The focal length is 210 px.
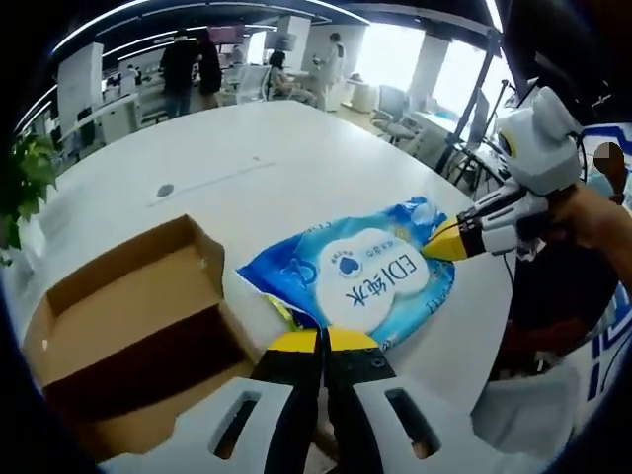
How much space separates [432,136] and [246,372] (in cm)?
228.3

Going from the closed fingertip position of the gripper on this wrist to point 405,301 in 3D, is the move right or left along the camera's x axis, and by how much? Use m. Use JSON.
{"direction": "right", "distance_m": 0.064}

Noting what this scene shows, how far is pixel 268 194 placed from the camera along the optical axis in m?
0.353

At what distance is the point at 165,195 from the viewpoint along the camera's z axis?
0.305 meters

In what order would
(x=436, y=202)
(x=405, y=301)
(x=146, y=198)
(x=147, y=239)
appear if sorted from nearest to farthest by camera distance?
1. (x=405, y=301)
2. (x=147, y=239)
3. (x=146, y=198)
4. (x=436, y=202)

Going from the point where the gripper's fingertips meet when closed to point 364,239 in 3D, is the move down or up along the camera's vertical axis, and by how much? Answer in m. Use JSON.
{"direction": "up", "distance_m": 0.047}

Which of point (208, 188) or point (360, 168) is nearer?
point (208, 188)

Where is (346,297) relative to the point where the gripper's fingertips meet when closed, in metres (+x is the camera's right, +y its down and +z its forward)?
(0.018, -0.009, 0.010)

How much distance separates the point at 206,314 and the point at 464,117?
1010 mm

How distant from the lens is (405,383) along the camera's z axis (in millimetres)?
53

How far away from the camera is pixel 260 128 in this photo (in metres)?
0.564

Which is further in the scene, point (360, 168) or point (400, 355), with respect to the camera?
point (360, 168)

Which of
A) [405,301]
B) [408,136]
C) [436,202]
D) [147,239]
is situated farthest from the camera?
[408,136]

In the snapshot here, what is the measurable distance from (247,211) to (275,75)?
8.818 ft

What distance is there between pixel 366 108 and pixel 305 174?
4.394 metres

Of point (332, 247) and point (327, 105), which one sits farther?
point (327, 105)

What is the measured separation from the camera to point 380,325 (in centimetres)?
12.8

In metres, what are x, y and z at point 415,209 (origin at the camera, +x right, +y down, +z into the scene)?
(0.142, -0.040, 0.301)

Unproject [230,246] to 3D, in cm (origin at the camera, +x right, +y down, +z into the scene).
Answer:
(-12.7, 1.5, 26.4)

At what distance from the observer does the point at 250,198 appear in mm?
336

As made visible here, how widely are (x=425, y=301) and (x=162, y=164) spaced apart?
1.862ft

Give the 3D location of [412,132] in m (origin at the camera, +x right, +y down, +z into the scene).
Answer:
(1.109, -1.283, 2.219)

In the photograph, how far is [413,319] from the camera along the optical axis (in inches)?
5.37

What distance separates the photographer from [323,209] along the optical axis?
349mm

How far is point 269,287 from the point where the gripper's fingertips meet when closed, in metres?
0.036

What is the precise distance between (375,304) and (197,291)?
0.445 ft

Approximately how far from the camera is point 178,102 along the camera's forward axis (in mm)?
1614
